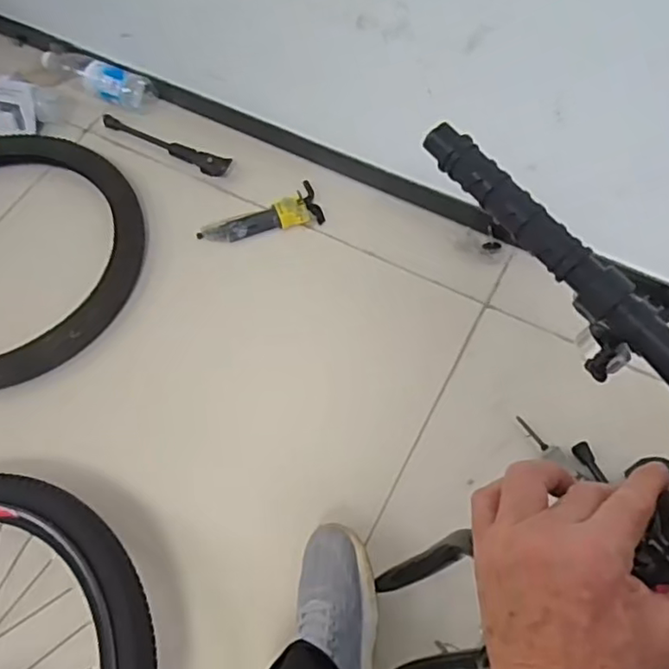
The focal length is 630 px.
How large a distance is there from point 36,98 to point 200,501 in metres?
0.786

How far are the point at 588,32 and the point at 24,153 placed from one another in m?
0.937

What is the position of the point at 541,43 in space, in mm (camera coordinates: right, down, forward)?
(247, -347, 752)

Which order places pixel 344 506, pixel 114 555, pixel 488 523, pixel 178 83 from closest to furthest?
pixel 488 523, pixel 114 555, pixel 344 506, pixel 178 83

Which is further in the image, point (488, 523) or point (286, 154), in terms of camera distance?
point (286, 154)

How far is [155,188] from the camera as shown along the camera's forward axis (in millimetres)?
1089

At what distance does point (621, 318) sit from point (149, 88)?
1047 mm

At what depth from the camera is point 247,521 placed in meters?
0.842

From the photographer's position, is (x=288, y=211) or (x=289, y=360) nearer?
(x=289, y=360)

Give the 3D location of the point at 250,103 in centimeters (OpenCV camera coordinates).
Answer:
(-15.0, -41.1, 112.0)

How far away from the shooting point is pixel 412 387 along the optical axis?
0.956 m

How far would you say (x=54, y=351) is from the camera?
0.944 meters

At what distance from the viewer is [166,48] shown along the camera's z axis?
3.689 ft

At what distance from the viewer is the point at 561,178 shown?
86.3 cm

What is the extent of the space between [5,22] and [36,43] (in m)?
0.080

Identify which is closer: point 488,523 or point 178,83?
point 488,523

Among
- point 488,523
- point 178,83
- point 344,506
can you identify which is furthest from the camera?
point 178,83

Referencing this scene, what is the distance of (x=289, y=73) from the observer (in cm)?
103.1

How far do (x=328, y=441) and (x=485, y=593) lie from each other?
577 millimetres

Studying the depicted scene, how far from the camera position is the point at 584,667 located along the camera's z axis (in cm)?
28.9

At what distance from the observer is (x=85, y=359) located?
947 millimetres

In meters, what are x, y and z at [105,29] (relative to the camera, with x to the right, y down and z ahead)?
(-0.411, -0.547, 1.131)

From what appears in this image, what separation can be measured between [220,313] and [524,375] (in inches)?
18.57
